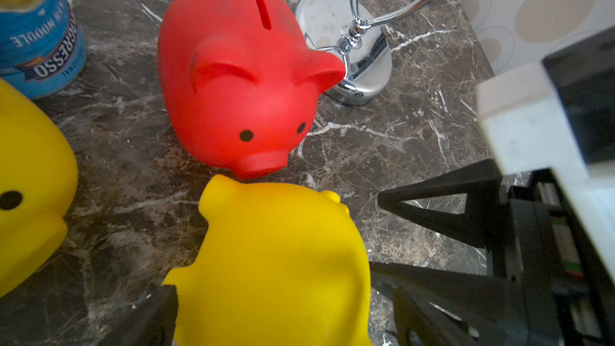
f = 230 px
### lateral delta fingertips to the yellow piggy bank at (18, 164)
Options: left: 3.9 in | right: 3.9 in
left: 3.9 in

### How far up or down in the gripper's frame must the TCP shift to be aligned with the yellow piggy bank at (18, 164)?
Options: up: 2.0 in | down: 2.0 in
up: 2.0 in

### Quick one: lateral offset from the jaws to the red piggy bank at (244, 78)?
left: 0.8 in

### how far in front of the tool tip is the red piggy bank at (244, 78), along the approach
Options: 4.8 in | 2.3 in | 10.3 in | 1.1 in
2.3 in

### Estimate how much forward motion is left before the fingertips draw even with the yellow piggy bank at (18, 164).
0.6 in

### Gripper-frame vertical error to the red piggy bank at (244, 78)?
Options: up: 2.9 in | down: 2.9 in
up: 2.9 in

